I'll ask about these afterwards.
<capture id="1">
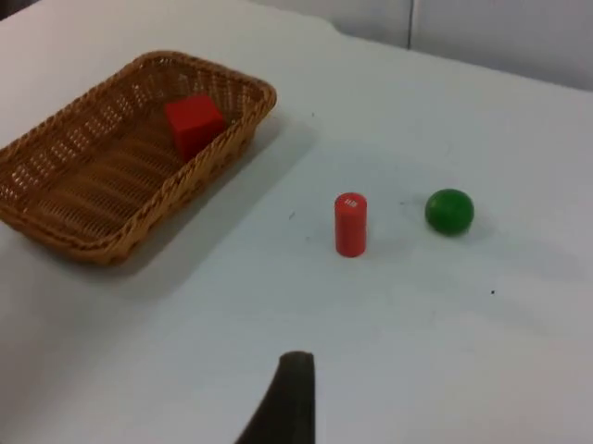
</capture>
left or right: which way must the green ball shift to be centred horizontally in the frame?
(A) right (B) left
(B) left

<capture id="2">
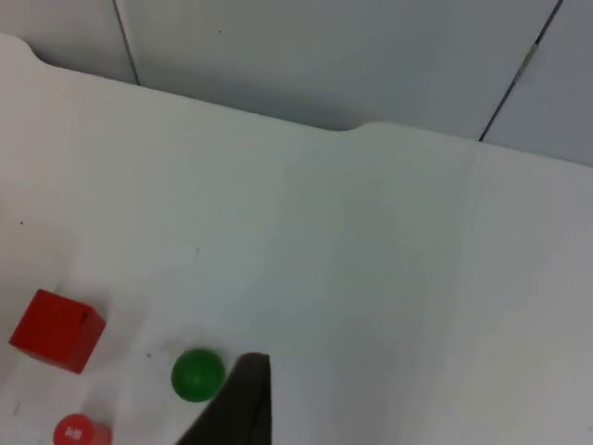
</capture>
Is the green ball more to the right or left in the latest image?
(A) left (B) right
(A) left

